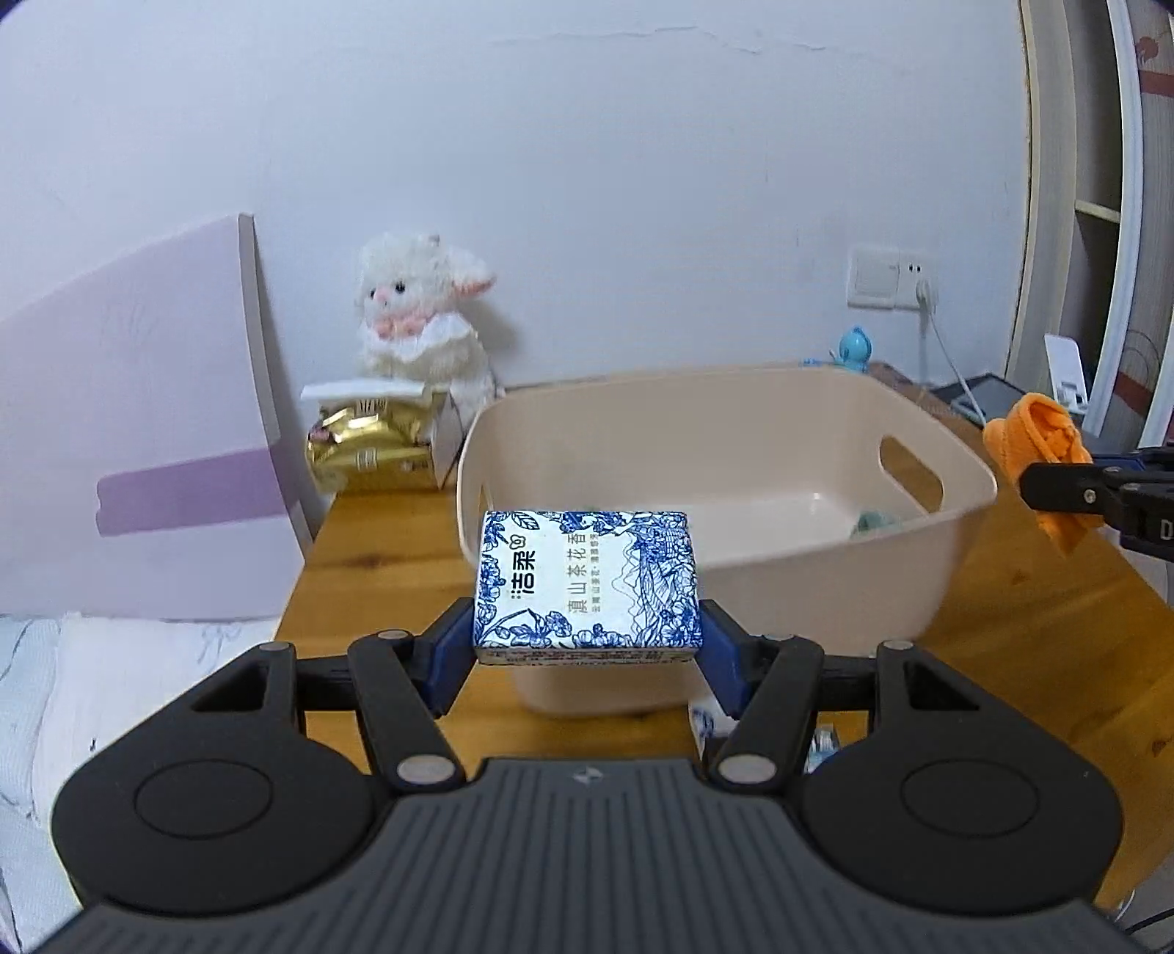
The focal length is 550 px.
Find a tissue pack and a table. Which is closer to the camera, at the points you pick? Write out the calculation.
Tissue pack: at (588, 580), depth ≈ 14.4 cm
Table: at (1028, 624), depth ≈ 29.3 cm
Depths: 14.4 < 29.3
Answer: tissue pack
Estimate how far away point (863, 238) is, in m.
0.645
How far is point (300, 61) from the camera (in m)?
0.438
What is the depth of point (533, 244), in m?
0.611
